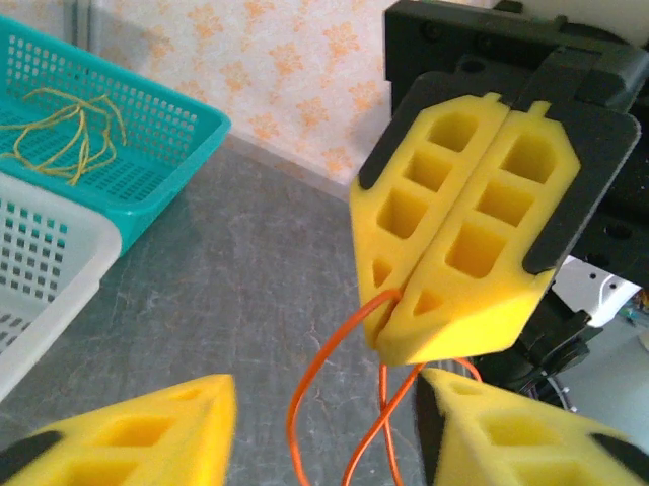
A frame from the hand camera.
> How far off is point (613, 303) from whoever took this picture? Measure in cm. Roughly is fine.
Around 38 cm.
> Is point (162, 195) or point (476, 242) the nearer one?
Point (476, 242).
> Quick one: depth of point (57, 206)? Measure in cm. Roughly is fine.
Around 31 cm.
> Which is farther away in this picture, point (549, 380) or point (503, 155)?
Point (549, 380).
